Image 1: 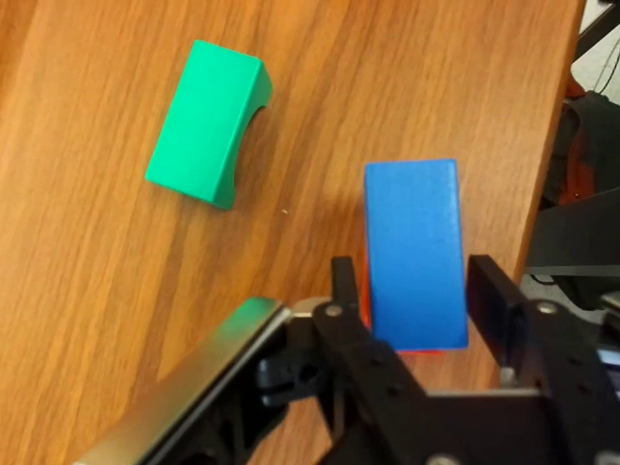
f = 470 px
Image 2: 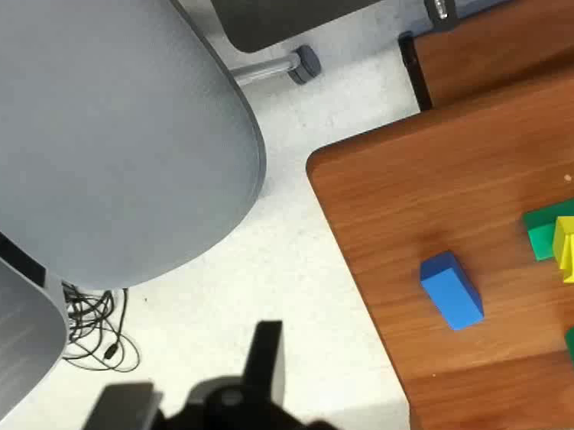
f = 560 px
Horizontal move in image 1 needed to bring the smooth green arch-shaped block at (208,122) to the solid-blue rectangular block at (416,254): right.
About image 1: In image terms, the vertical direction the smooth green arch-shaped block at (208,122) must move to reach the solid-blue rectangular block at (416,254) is down.
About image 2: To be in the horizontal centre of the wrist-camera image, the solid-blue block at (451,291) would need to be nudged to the left.
